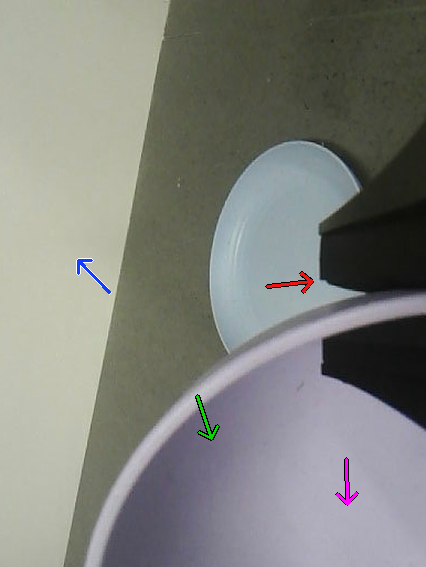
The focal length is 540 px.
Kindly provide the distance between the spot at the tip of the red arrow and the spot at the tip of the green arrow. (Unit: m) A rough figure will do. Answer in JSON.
{"answer_m": 0.37}
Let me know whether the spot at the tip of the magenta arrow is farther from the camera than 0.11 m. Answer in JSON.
{"answer": true}
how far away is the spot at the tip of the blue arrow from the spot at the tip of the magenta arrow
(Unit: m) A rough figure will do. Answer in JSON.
{"answer_m": 0.75}
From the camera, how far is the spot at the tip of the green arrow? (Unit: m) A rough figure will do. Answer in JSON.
{"answer_m": 0.13}
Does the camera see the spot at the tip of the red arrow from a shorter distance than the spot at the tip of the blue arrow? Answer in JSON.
{"answer": true}
